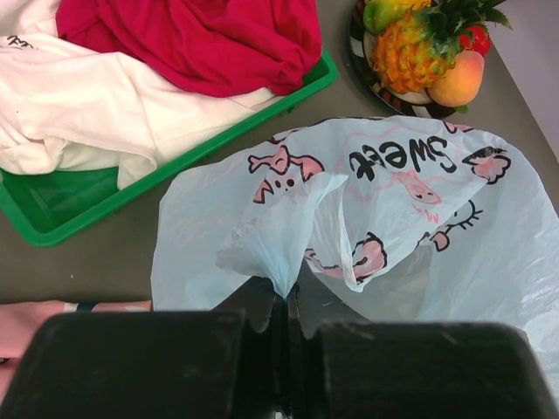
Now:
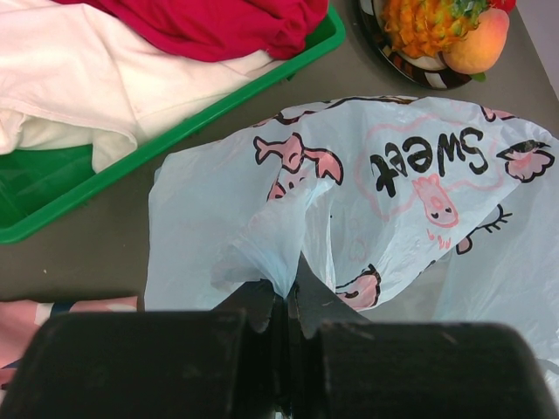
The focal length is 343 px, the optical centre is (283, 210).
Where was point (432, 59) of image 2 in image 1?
[419, 94]
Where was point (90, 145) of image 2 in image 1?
[116, 167]
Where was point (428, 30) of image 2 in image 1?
[410, 69]
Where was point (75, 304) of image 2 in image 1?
[97, 305]
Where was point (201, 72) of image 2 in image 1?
[212, 106]
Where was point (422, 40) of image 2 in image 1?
[406, 78]
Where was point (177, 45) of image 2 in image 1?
[193, 84]
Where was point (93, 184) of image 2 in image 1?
[118, 199]
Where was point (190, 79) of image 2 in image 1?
[203, 112]
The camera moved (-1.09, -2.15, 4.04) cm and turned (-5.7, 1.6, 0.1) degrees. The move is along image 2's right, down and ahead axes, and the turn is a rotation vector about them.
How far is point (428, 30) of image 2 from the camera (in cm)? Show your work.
In image 1: (410, 69)
Lens distortion: small
With the camera's turn undone = (410, 69) rotated by (5.7, -1.6, -0.1) degrees = (405, 29)
Shift in x = 405 − 428 = -23 px
Pixels from centre = 405 − 283 = 122 px
Depth = (focal length × move right − pixels from centre × move ahead) / shift = (343 × (-1.09) − 122 × 4.04) / (-23) = (-373.87 − 492.88) / (-23) = -866.75 / (-23) = 37.7 cm
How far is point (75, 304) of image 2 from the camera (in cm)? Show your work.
In image 1: (97, 305)
Lens distortion: small
With the camera's turn undone = (97, 305) rotated by (5.7, -1.6, -0.1) degrees = (89, 271)
Shift in y = 271 − 304 = -33 px
Pixels from centre = 271 − 210 = 61 px
Depth = (focal length × move down − pixels from centre × move ahead) / shift = (343 × (-2.15) − 61 × 4.04) / (-33) = (-737.45 − 246.44) / (-33) = -983.89 / (-33) = 29.8 cm
